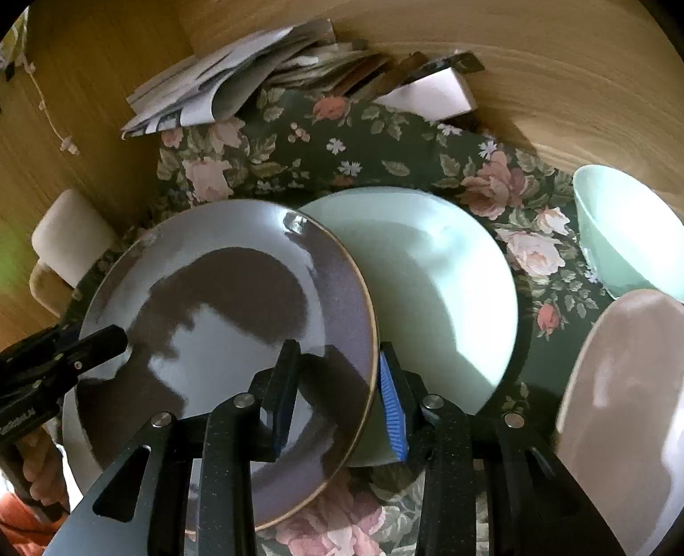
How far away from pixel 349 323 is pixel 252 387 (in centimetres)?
5.4

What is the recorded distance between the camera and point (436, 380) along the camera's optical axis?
13.0 centimetres

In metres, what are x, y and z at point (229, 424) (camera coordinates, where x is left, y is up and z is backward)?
(0.031, -0.040, -0.064)

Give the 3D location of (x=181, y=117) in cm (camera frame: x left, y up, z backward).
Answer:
(11.0, 11.2, -14.3)

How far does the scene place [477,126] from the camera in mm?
179

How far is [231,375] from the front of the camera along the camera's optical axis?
134mm

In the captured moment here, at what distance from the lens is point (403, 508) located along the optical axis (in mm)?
94

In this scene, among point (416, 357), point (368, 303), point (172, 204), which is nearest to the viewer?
point (368, 303)

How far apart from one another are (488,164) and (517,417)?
0.528 ft

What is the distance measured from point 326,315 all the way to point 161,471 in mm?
102

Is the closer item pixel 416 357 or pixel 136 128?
pixel 416 357

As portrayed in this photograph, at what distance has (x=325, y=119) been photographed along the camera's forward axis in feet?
0.502

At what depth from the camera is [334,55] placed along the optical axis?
153 millimetres

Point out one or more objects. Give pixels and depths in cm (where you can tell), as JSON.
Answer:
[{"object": "mint bowl", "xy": [628, 237]}, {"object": "pink bowl", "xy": [628, 407]}, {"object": "floral-clothed counter", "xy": [298, 135], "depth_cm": 16.4}, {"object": "pale green plate", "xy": [436, 278], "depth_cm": 16.7}]

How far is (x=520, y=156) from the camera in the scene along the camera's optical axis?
0.155 metres

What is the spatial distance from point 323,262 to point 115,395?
0.529ft

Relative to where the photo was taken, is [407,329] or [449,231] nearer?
[407,329]

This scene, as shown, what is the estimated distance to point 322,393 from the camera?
11.2 cm
